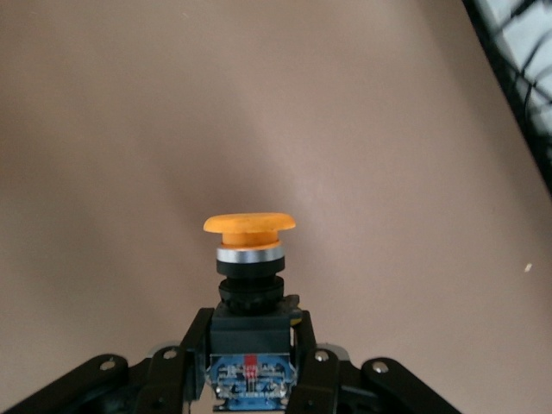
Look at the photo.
Input: Please compute the straight-line distance between the small orange-capped black push button at pixel (248, 259) and the point at (429, 77). Measure in cm. A rough figure will do.
Output: 34 centimeters
Input: I need to know which of the small orange-capped black push button at pixel (248, 259) and the point at (429, 77) is farther from the camera.
Output: the point at (429, 77)
Input: For the log: distance between the point at (153, 225) and the point at (284, 166)? Measure in cm. A rough figure will do.
Output: 16 centimeters
Input: From the camera, how far is the point at (330, 334)? Measure in cm. A rough figure will do.
Output: 40 centimeters
